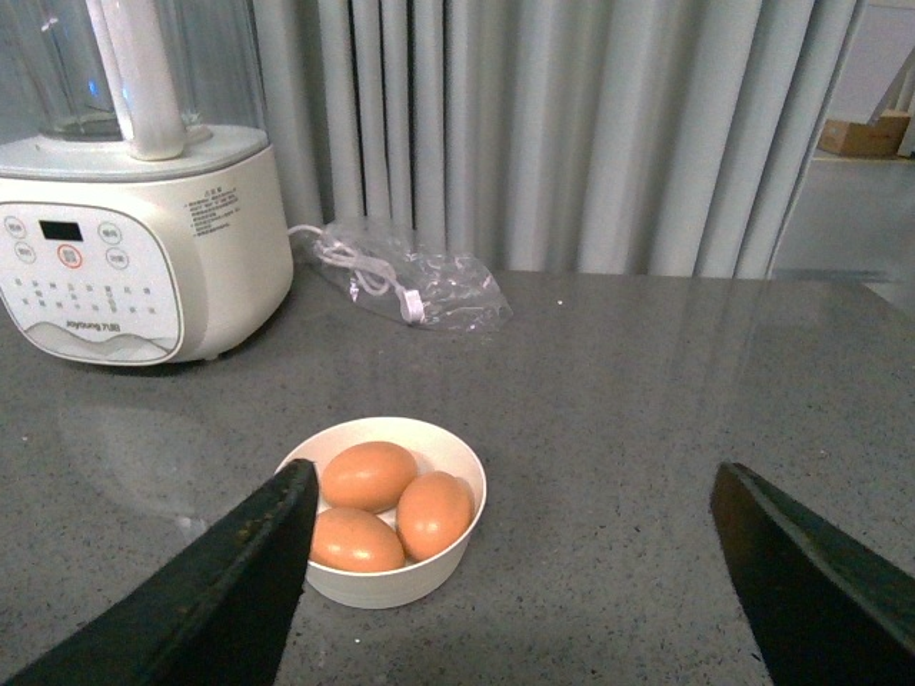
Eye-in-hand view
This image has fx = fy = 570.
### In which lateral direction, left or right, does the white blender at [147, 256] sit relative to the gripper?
Left

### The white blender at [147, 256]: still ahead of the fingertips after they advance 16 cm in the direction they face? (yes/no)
Yes

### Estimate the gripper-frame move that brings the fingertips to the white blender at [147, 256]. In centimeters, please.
23.1 cm to the left, then 7.5 cm down, then 30.7 cm forward

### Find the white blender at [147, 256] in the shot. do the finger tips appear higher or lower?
Lower

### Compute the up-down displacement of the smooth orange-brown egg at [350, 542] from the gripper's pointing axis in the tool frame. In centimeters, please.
15.5 cm down

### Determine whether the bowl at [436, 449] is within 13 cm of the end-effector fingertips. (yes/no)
No

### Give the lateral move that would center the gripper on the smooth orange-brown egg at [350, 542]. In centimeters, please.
6.2 cm to the left

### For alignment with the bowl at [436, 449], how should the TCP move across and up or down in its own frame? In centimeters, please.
2.2 cm to the left, then 16.1 cm down

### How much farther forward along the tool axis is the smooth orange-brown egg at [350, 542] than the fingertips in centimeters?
12.1 cm

